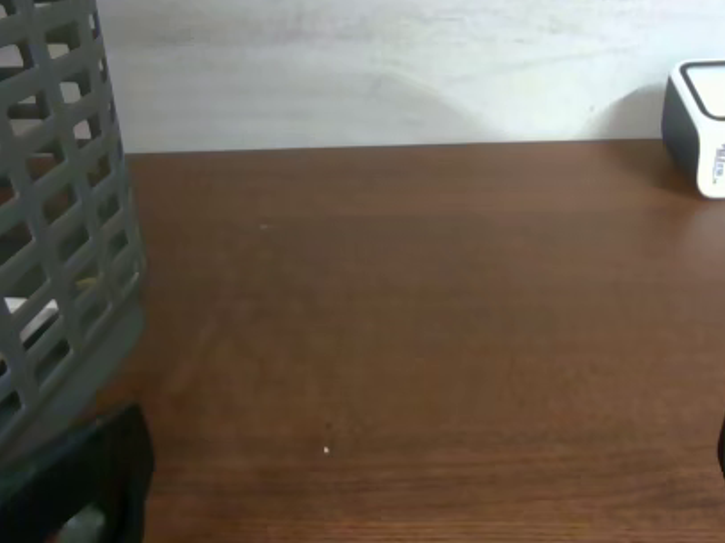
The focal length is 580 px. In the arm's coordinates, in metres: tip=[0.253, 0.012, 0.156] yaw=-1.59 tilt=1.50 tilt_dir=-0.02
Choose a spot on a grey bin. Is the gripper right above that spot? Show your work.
Grey bin: pixel (0, 196)
Going straight down, the gripper lands: below the picture
Offset right in the picture ≈ -0.192 m
Offset up in the picture ≈ 0.155 m
Picture right, in the arm's axes = (cos(yaw), sin(yaw)) = (cos(-1.59), sin(-1.59)) = (-0.019, -1.000)
Picture up, in the arm's axes = (-sin(yaw), cos(yaw)) = (1.000, -0.019)
Move = offset right × picture right + offset up × picture up = -0.192 × (-0.019, -1.000) + 0.155 × (1.000, -0.019) = (0.159, 0.189) m
Goal = tip + move = (0.253, 0.012) + (0.159, 0.189) = (0.412, 0.201) m
Distance to move = √(0.159² + 0.189²) = 0.247 m
Lined up (within 0.02 m)? 0.247 ≥ 0.02, so no
